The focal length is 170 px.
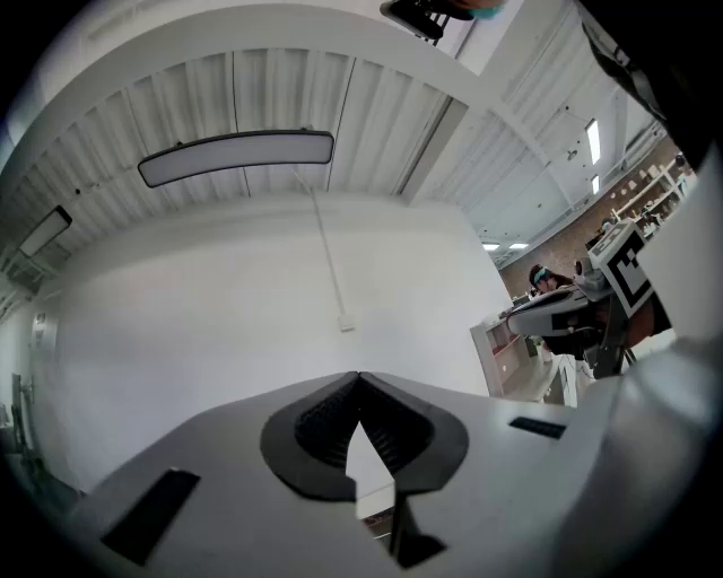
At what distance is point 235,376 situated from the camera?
2.401ft

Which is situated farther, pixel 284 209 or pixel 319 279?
pixel 284 209

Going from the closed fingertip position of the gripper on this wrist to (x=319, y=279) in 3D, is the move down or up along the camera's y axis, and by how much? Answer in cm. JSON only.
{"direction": "up", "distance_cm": 12.1}

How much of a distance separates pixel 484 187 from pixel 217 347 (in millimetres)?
3319

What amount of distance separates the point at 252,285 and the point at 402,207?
157.5cm

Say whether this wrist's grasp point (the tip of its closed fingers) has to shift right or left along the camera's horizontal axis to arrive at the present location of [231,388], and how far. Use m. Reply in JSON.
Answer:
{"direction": "left", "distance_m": 0.676}

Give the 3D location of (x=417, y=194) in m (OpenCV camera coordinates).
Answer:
(0.623, -1.001, 1.603)

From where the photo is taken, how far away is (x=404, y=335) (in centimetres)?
108.2

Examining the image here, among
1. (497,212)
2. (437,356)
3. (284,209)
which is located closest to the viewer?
(437,356)

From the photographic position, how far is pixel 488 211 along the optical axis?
2434mm

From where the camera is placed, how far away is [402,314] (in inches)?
44.95

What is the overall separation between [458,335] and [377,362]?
703 mm

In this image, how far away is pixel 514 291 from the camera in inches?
172.45

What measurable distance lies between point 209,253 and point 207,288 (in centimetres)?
27.3

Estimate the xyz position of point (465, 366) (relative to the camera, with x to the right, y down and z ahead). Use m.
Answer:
(0.818, 0.583, 1.104)

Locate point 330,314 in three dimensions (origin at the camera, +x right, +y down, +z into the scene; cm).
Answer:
(-16.7, 15.0, 101.5)

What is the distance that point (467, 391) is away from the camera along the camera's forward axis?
102.3 centimetres

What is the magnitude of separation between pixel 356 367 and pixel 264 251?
0.958 m

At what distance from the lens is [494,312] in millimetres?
1426

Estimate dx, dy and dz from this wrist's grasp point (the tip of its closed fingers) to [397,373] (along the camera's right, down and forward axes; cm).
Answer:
(23.0, 45.8, 85.7)

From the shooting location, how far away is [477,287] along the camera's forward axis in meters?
1.483

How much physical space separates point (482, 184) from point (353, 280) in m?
2.343

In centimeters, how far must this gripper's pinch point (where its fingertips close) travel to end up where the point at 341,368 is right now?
89.0

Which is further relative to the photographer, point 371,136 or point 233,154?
point 371,136

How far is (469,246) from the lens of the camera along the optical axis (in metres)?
1.727

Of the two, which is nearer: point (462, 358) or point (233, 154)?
point (233, 154)

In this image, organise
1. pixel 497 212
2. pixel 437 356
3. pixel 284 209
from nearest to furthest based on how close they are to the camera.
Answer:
pixel 437 356 → pixel 284 209 → pixel 497 212
